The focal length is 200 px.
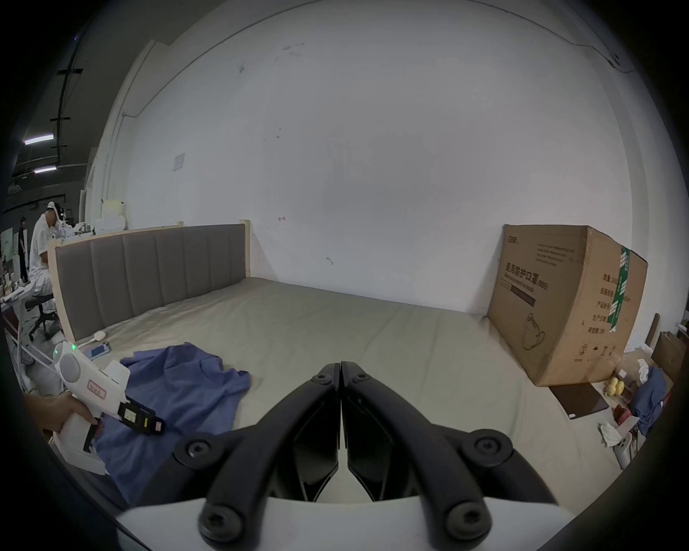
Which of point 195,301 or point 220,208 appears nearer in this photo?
point 195,301

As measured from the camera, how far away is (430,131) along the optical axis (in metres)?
0.825

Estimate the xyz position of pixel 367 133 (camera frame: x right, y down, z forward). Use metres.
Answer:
(0.121, -0.768, 0.927)

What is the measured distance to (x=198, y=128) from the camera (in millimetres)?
1238

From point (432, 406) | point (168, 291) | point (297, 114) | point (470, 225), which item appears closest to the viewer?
point (432, 406)

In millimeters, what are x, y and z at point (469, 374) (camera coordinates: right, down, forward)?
(370, 292, 489)

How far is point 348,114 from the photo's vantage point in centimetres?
92.2

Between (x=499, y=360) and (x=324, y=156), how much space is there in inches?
49.77

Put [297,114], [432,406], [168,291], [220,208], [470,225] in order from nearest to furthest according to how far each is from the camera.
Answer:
1. [432,406]
2. [168,291]
3. [470,225]
4. [297,114]
5. [220,208]

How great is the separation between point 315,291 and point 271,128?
3.654 ft

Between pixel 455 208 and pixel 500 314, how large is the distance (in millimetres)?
565

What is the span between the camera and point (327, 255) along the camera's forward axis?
114.8 cm

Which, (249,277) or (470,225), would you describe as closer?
(470,225)

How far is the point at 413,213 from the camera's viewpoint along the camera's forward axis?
0.962m

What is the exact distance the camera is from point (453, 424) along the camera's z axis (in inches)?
12.82

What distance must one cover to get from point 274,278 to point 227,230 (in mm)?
433

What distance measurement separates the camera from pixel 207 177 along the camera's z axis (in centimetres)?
130.1

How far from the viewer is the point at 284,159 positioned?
1.092 meters

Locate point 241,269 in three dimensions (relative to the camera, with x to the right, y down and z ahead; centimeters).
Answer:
(-67.6, -4.1, 123.1)

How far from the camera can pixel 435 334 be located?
0.729 metres

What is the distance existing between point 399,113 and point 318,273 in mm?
1024

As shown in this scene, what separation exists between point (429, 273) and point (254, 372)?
90.5cm

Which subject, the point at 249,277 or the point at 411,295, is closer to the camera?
the point at 411,295
